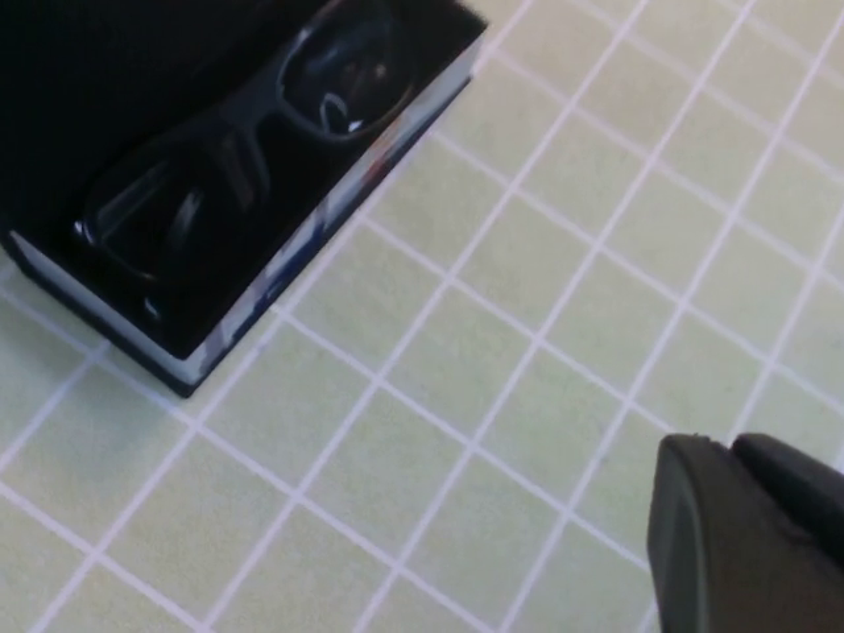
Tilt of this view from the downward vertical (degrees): 20
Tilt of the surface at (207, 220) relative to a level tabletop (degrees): 5
